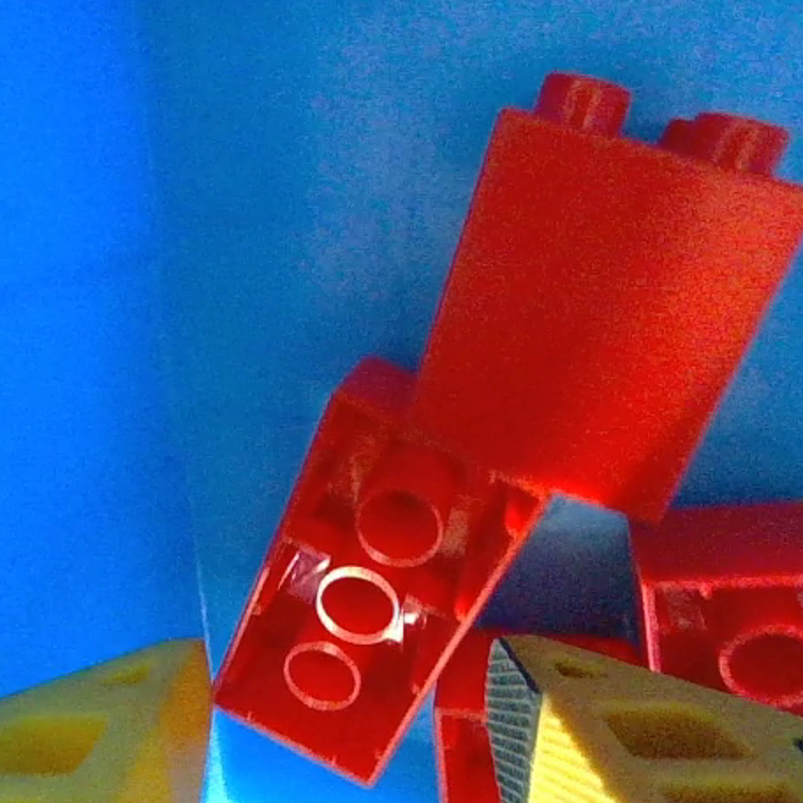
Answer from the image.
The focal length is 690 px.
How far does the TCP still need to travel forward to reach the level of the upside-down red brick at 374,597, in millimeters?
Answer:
16 mm.
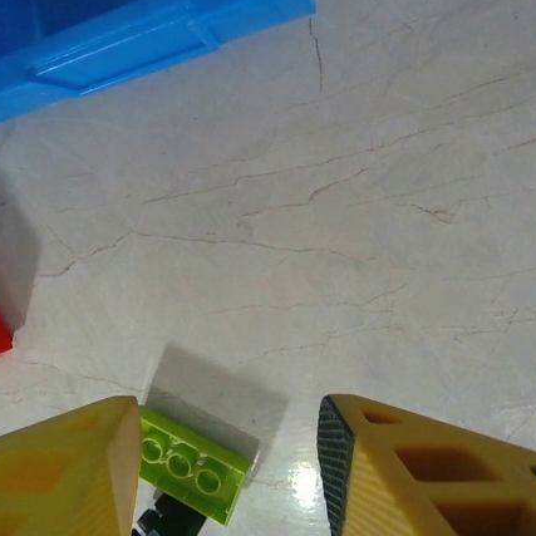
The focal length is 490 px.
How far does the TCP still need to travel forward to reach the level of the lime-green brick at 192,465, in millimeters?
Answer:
97 mm.
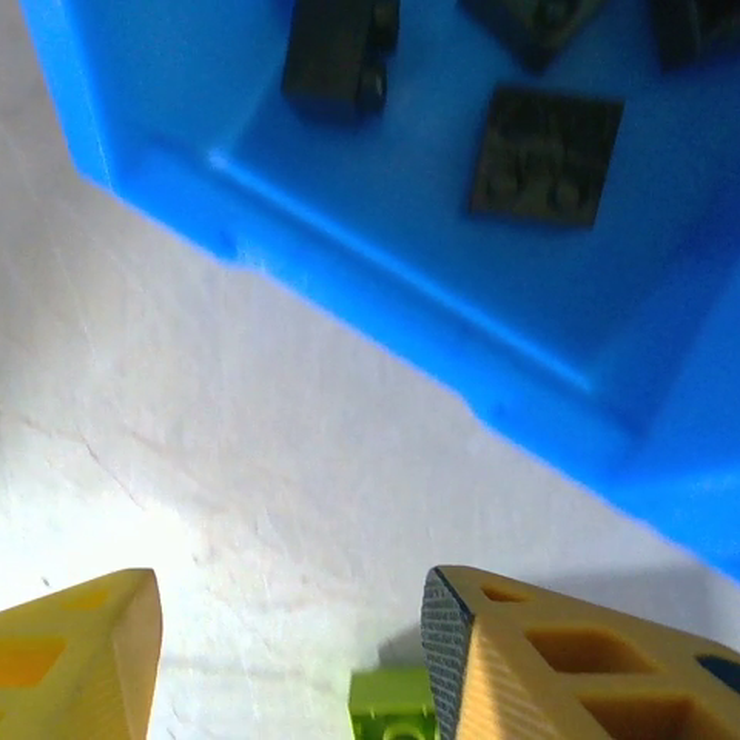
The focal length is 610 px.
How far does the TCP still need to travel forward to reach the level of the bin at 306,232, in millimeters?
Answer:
70 mm.
